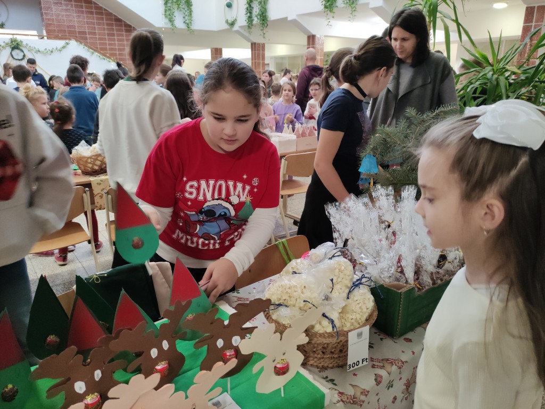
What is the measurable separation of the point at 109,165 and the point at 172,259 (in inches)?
50.4

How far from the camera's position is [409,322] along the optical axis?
101 cm

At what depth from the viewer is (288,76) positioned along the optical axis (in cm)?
798

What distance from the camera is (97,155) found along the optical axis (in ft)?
9.17

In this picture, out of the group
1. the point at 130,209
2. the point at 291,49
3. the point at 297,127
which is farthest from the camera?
the point at 291,49

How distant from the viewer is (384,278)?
1027 mm

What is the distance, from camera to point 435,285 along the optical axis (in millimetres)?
1054

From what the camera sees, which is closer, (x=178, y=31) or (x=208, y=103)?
(x=208, y=103)

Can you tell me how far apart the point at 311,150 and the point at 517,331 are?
364 cm

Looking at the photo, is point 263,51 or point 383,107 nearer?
point 383,107

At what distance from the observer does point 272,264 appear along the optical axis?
1.44m

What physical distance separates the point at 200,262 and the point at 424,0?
6.01 ft

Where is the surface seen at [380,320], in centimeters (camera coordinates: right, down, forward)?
(30, 32, 102)

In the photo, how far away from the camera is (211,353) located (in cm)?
77

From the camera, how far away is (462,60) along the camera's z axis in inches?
81.7

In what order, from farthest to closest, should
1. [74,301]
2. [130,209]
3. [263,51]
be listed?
[263,51] > [130,209] > [74,301]

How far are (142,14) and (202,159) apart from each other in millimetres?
11813

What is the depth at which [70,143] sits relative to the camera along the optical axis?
3.34m

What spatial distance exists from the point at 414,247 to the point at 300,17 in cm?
962

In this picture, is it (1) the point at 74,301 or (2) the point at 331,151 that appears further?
(2) the point at 331,151

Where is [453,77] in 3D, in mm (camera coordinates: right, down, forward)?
(998, -703, 2043)

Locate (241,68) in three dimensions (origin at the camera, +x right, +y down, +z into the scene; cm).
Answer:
(-10, -43, 117)

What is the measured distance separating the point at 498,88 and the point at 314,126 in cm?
277
